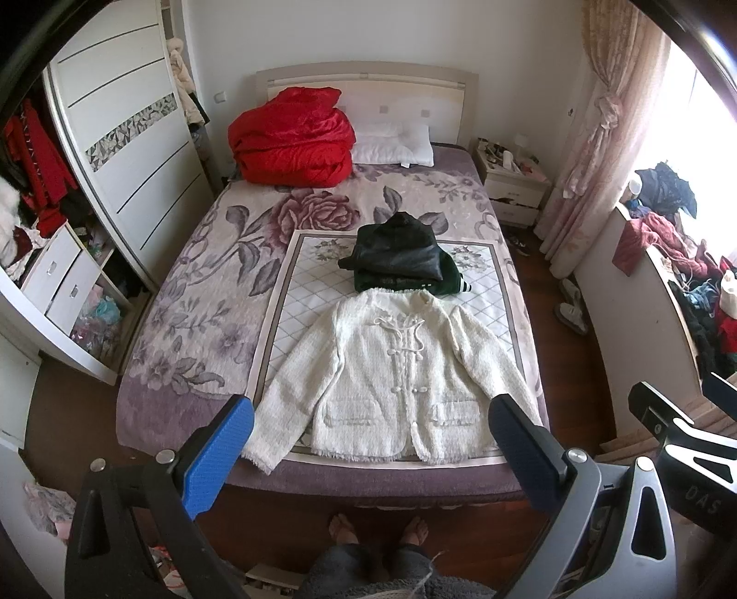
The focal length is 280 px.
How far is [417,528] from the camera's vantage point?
1.498m

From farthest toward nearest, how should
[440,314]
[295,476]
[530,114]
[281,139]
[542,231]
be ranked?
[542,231], [530,114], [281,139], [440,314], [295,476]

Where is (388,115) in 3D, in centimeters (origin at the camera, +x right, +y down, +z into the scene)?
(14.6, -159.5, 189.2)

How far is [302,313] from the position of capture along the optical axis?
887 mm

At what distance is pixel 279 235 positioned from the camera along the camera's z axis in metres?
1.085

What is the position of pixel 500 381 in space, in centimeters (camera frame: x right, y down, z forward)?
(37.5, 19.3, 75.7)

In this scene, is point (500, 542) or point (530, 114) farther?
point (530, 114)

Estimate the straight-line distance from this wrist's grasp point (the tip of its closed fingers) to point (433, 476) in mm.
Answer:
645

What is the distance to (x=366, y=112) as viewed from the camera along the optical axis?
6.153 ft

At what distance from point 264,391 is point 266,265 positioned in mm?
479

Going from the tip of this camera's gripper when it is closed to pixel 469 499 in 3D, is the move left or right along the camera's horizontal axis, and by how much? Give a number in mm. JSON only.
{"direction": "right", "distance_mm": 263}

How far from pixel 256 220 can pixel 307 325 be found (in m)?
0.607

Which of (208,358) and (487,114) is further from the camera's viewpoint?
(487,114)

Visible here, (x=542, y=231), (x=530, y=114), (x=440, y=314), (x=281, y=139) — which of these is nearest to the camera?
(x=440, y=314)

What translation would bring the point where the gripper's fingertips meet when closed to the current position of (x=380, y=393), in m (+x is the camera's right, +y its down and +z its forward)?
(0.027, 0.176, 0.619)

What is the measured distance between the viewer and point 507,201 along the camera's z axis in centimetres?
274.4

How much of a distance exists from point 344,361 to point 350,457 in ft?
0.872

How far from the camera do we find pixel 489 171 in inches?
96.87

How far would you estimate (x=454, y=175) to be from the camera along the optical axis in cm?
139.8

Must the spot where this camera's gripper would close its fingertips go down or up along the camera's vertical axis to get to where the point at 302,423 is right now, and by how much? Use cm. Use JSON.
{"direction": "down", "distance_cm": 24.4}

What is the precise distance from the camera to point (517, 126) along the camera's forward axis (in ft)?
7.352

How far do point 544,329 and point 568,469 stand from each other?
2.697 m

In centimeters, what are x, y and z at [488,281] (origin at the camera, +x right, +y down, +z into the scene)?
(43.2, -12.1, 98.0)

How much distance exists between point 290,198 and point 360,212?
0.347m

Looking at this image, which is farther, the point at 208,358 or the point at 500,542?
the point at 500,542

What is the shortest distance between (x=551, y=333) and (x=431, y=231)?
2.019 meters

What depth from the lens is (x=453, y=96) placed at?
1.700 m
